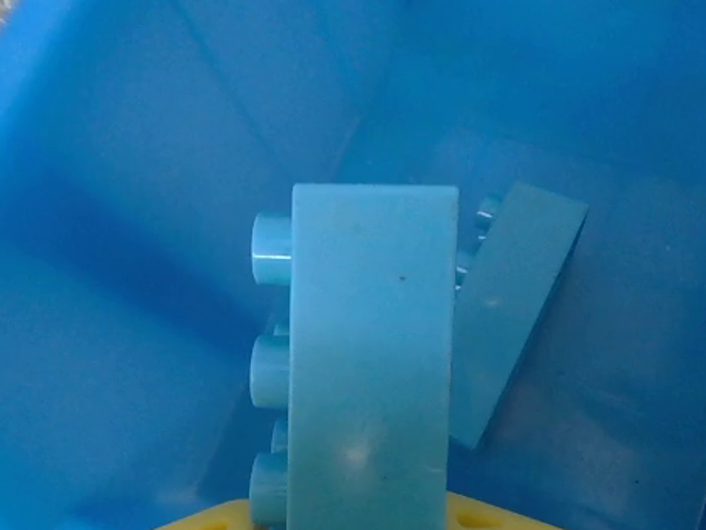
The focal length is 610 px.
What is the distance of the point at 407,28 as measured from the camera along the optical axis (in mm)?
207

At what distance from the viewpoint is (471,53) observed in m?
0.203

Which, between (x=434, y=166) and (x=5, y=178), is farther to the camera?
(x=434, y=166)

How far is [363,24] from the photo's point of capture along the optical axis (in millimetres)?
181

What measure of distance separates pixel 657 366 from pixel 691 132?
7.0 centimetres

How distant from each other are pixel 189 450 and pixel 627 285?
12.8cm

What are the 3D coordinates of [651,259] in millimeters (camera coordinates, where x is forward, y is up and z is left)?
(168, 1, -82)

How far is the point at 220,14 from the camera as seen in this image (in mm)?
122

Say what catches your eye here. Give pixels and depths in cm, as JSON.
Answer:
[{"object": "light blue brick", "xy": [364, 389], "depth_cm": 7.0}]

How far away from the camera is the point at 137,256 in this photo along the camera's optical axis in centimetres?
12.0

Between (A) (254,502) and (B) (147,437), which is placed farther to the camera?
(B) (147,437)

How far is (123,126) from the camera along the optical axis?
10.7 cm

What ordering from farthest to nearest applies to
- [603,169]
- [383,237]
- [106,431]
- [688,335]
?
[603,169] → [688,335] → [106,431] → [383,237]

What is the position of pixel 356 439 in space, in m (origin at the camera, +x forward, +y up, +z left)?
(0.070, -0.020, 0.000)

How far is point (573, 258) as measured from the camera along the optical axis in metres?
0.173

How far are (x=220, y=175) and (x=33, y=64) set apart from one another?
53mm

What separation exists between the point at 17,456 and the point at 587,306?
14.1 centimetres

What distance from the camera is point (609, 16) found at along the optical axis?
196mm
